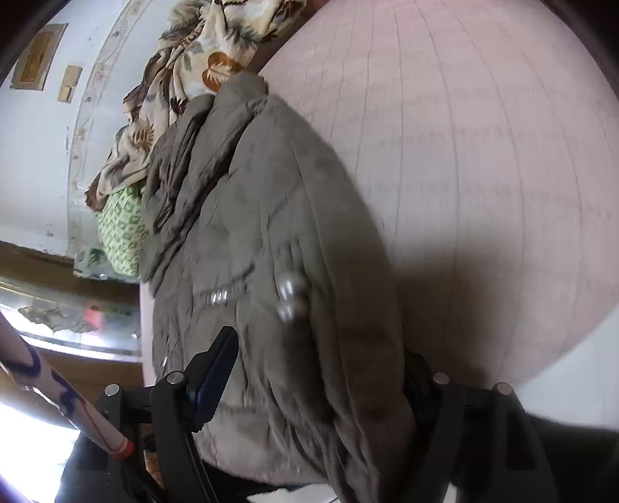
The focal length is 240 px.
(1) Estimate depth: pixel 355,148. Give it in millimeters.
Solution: 156
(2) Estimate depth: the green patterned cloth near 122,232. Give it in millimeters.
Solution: 666
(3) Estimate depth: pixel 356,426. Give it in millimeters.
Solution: 72
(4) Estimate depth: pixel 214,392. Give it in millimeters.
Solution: 76
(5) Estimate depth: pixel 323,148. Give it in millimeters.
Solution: 165
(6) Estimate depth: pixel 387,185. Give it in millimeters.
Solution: 131
